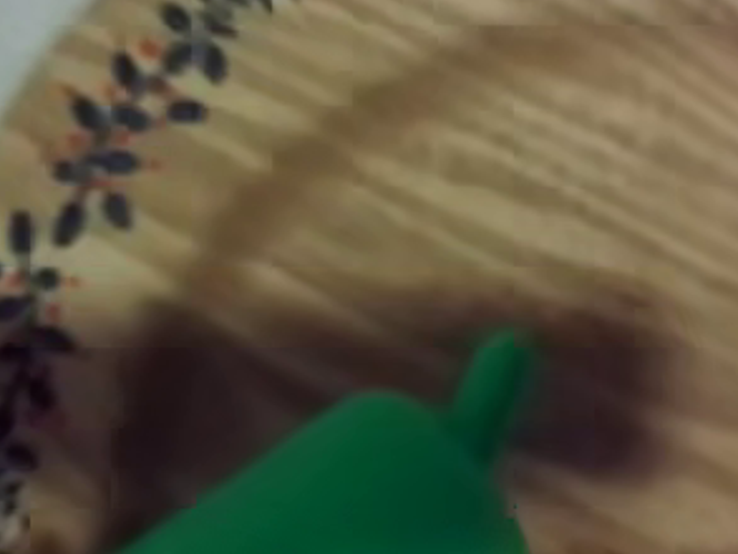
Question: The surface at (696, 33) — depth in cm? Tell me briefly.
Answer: 19.5 centimeters, roughly.

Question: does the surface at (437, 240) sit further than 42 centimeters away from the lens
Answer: No

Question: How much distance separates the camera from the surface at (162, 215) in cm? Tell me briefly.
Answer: 20.1 centimeters.

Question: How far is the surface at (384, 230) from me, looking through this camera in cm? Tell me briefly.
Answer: Roughly 20.0 centimeters.

